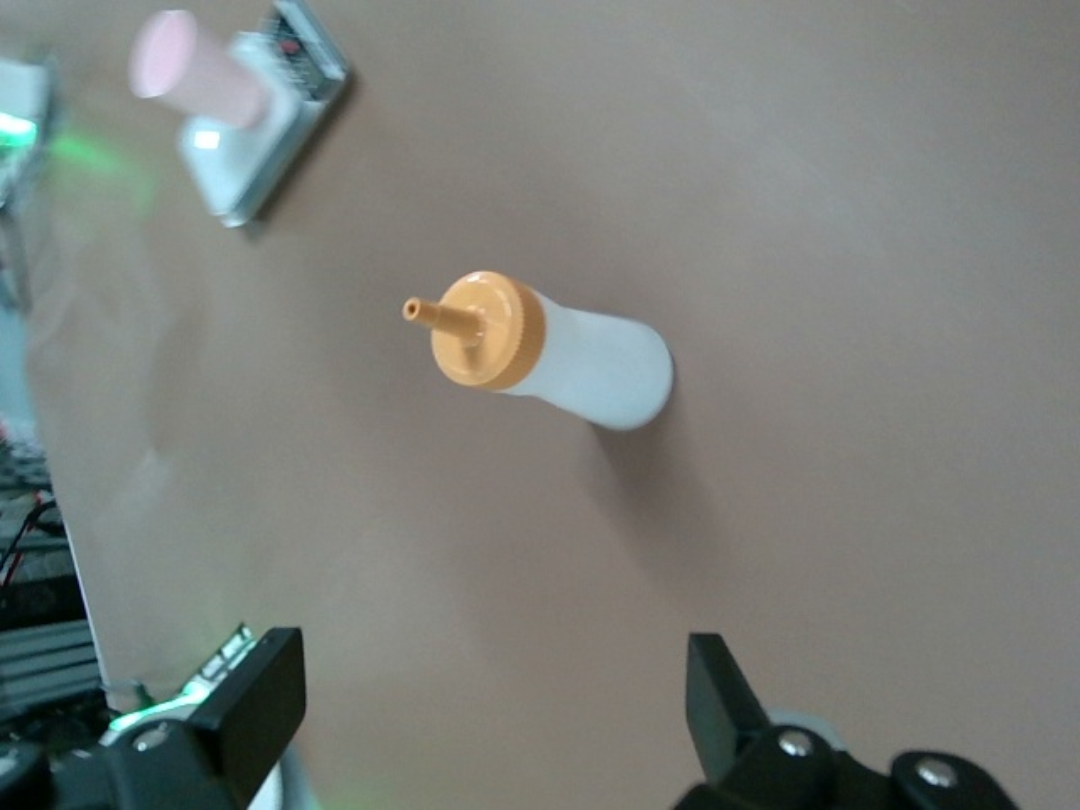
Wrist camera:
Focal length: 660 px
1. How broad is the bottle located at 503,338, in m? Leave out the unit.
0.047
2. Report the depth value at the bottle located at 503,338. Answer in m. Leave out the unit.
0.286
